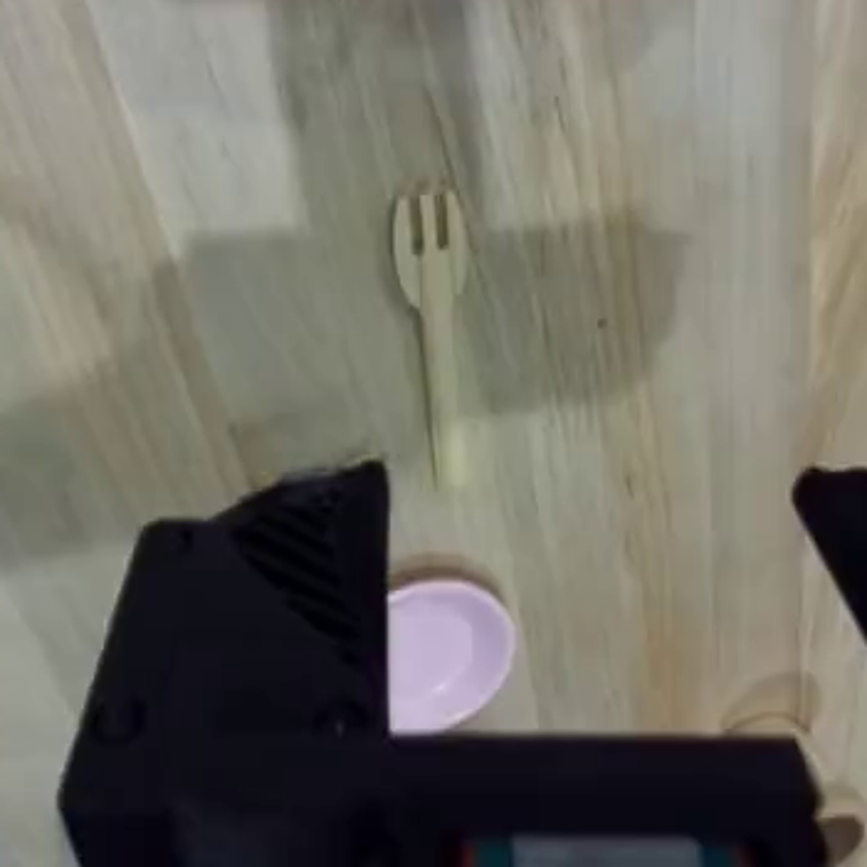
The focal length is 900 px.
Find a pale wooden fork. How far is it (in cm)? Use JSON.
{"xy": [431, 221], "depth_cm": 29.7}
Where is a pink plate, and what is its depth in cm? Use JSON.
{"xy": [453, 631], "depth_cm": 37.2}
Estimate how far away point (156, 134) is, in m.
0.266
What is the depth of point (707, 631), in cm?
42.0
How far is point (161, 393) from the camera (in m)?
0.301
